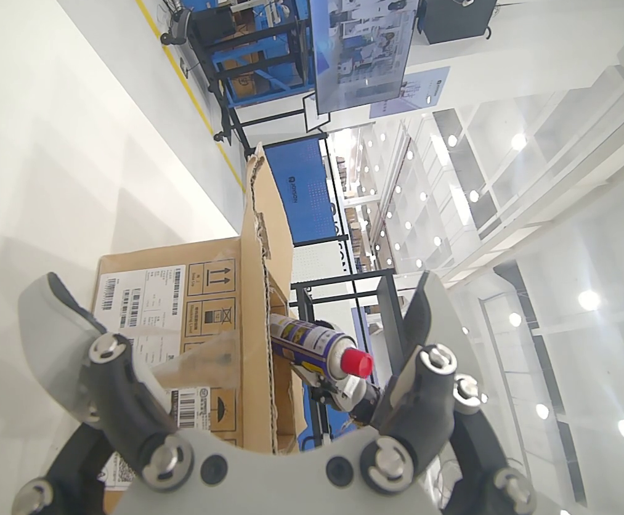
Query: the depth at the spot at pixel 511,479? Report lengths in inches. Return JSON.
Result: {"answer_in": 2.7}
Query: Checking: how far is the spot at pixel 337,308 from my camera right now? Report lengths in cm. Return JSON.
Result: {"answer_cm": 324.6}
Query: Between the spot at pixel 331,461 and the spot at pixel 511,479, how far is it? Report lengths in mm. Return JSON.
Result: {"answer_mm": 43}
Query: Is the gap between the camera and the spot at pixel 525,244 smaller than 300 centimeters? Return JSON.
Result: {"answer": false}
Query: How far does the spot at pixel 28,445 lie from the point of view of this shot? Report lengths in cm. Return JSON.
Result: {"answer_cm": 17.8}
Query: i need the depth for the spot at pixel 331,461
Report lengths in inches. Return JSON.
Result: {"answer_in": 2.5}
